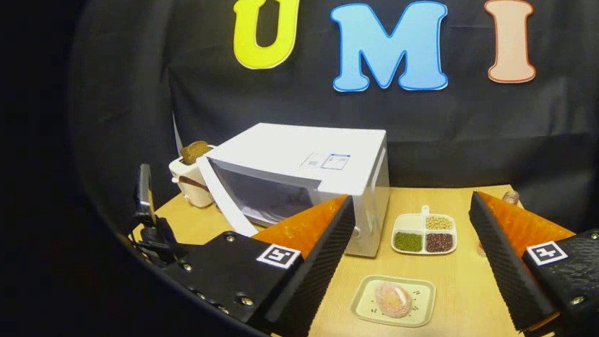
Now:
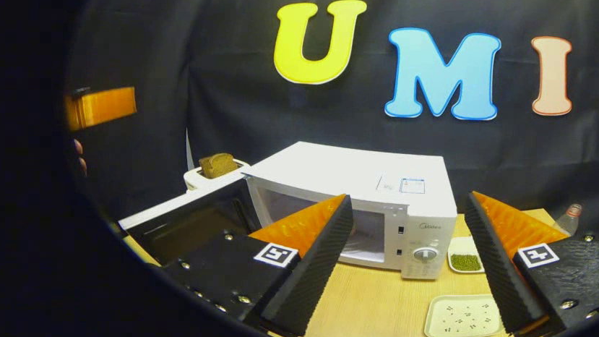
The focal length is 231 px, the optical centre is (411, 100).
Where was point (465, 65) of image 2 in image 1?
[409, 34]
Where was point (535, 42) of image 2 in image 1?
[489, 5]
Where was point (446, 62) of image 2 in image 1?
[388, 33]
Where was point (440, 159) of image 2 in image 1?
[382, 132]
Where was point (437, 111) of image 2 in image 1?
[384, 83]
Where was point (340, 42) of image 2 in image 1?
[286, 26]
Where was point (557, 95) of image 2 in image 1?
[517, 60]
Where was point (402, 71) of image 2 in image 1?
[345, 47]
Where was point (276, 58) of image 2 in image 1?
[235, 49]
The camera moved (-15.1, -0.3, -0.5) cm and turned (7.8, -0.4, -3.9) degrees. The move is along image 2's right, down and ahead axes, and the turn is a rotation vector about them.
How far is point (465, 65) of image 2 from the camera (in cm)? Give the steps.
Match in image 1: (409, 34)
Lens distortion: too large to triangulate
Depth by eye ≈ 66.4 cm
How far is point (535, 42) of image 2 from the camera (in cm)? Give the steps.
Match in image 1: (489, 5)
Lens distortion: too large to triangulate
Depth by eye ≈ 65.5 cm
